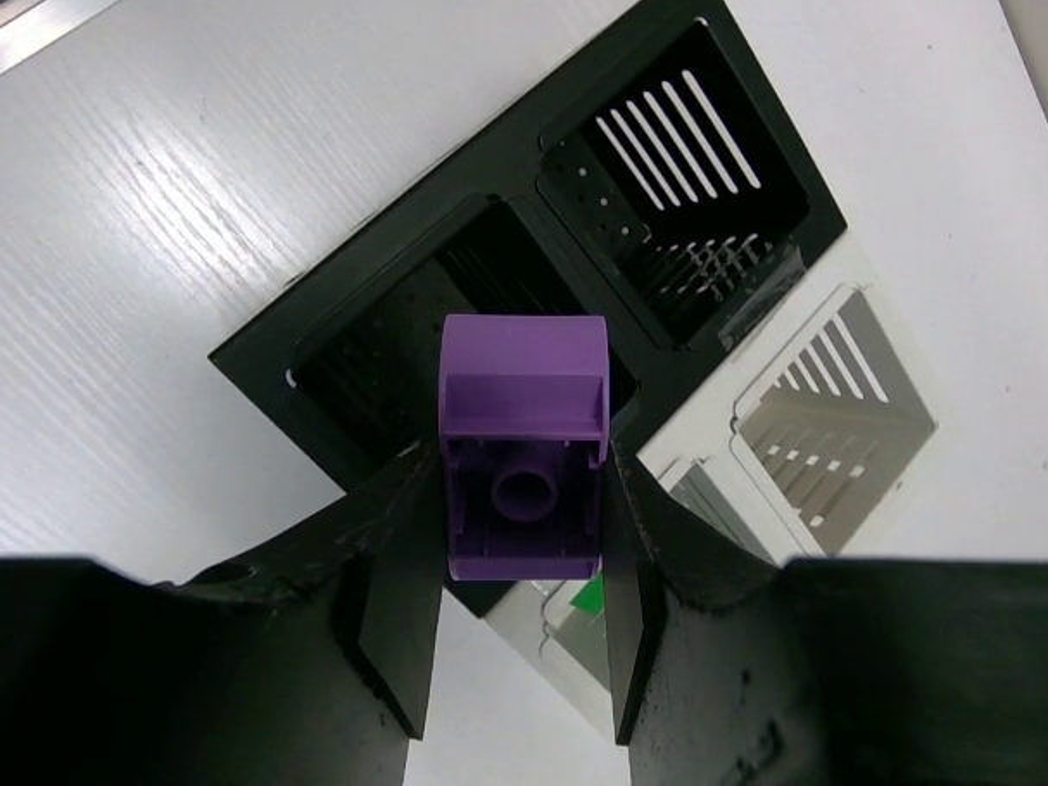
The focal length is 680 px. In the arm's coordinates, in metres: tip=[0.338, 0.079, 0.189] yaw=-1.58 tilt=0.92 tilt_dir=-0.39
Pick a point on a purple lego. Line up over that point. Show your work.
Purple lego: pixel (524, 384)
Going straight down, the gripper lands at: (524, 453)
Gap right in the image ≈ -0.007 m
Gap up in the image ≈ 0.016 m
Image right, in the arm's axes = (cos(yaw), sin(yaw)) = (cos(-1.58), sin(-1.58)) = (-0.009, -1.000)
Image up, in the arm's axes = (-sin(yaw), cos(yaw)) = (1.000, -0.009)
Move = gap right * image right + gap up * image up = -0.007 * (-0.009, -1.000) + 0.016 * (1.000, -0.009) = (0.016, 0.007) m
Target = tip + move = (0.338, 0.079) + (0.016, 0.007) = (0.354, 0.086) m
Distance to move = sqrt(0.016^2 + 0.007^2) = 0.017 m
Lined up before moving (within 0.02 m)? 0.017 < 0.02, so yes
